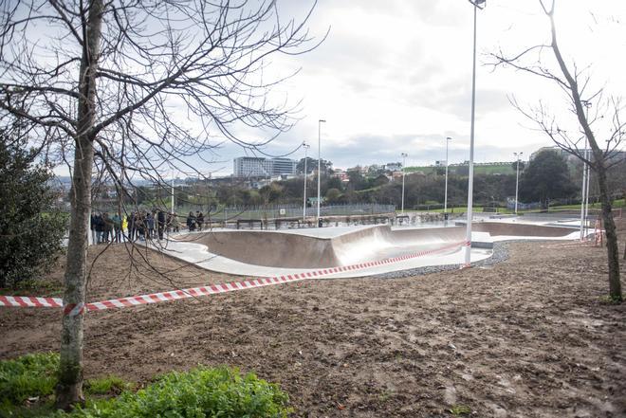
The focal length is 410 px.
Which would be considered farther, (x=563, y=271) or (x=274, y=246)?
(x=274, y=246)

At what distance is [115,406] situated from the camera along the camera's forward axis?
3.70 meters

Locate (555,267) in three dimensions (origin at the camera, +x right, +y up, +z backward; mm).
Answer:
(6679, -1621, -11258)

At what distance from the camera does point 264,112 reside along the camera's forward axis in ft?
14.5

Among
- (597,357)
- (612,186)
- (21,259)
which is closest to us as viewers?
(597,357)

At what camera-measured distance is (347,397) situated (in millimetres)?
4121

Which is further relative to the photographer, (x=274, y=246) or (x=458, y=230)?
(x=458, y=230)

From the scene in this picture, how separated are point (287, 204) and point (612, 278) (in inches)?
1951

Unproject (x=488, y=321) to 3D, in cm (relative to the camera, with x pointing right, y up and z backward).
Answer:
(273, -175, -634)

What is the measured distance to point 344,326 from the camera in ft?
20.7

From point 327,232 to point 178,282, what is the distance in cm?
1035

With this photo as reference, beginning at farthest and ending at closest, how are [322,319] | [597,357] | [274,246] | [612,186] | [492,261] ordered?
[612,186] > [274,246] > [492,261] > [322,319] > [597,357]

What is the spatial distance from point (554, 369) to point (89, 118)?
557 centimetres

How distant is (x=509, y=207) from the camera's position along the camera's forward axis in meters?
72.8

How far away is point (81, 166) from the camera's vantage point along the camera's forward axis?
3.66 metres

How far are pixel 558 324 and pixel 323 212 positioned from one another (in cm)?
4286

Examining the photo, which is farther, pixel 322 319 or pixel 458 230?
pixel 458 230

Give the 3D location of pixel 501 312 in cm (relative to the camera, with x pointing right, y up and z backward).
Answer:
(314, -172, -681)

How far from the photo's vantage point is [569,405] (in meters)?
3.88

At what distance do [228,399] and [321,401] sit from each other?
1050mm

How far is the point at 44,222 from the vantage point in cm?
991

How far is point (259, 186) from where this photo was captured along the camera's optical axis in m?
5.45

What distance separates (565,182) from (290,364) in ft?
240
